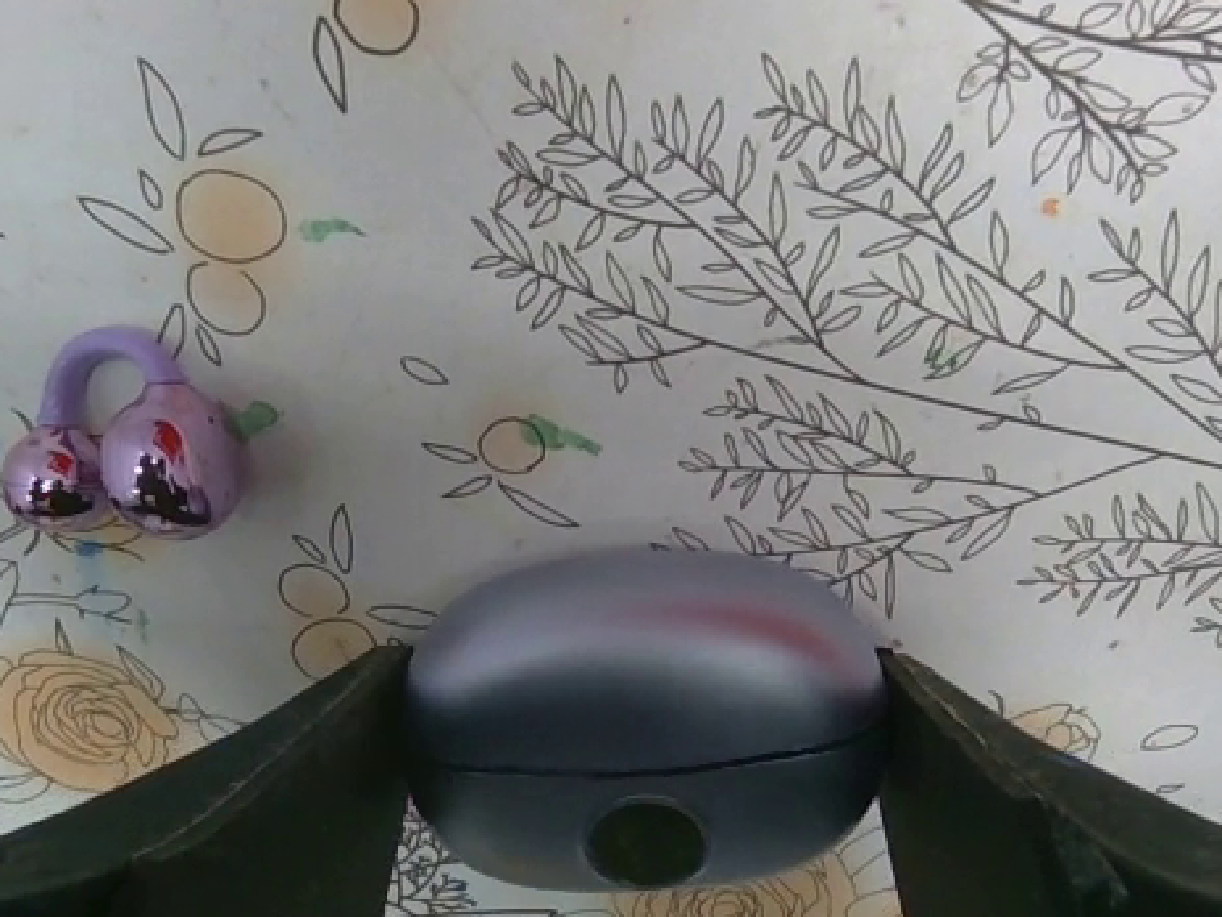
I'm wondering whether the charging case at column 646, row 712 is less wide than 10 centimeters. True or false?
True.
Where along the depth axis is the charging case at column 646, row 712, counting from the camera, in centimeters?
12.7 centimeters.
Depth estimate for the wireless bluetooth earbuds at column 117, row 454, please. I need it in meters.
0.121 meters.
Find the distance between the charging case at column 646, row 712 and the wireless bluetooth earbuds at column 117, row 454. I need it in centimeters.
7.0 centimeters.
